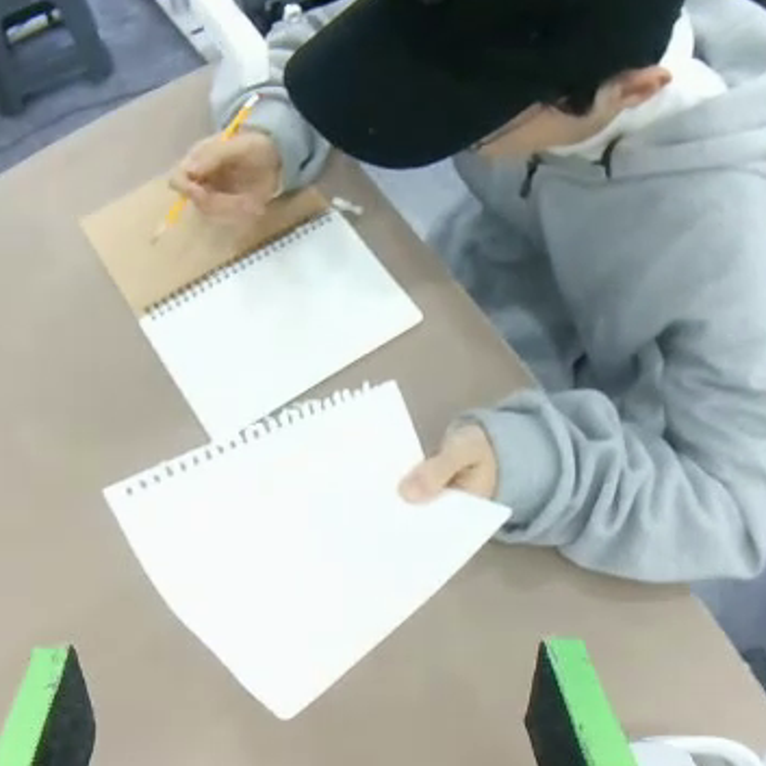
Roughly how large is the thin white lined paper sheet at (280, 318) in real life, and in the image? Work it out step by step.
Physical span ~ 20.7 cm
Endpoints: (176, 381), (377, 260)
Span in pixels = sqrt((377 - 176)**2 + (381 - 260)**2) = 235 px
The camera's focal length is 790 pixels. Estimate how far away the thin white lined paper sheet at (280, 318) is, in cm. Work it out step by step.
Depth = focal length * physical span / span in pixels = 790 * 20.7 / 235 = 69.6 cm
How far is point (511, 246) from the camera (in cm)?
87.8
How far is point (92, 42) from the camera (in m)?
1.763
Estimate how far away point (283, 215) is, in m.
0.704
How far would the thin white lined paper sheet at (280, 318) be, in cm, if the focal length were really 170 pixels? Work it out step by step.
Depth = focal length * physical span / span in pixels = 170 * 20.7 / 235 = 15.0 cm
